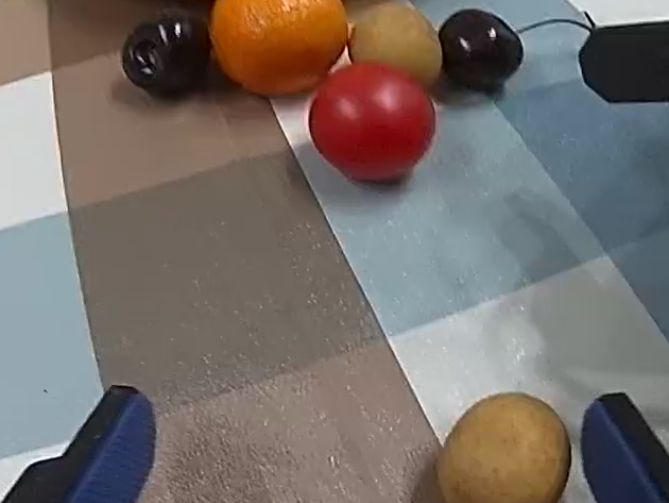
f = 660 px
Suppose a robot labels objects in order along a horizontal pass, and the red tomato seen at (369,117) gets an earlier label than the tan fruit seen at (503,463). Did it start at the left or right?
Left
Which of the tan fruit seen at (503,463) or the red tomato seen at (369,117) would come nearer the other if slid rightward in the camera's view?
The red tomato
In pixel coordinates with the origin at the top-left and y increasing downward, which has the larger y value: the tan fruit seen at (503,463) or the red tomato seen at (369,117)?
The tan fruit
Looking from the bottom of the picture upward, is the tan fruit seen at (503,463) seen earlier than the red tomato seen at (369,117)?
Yes
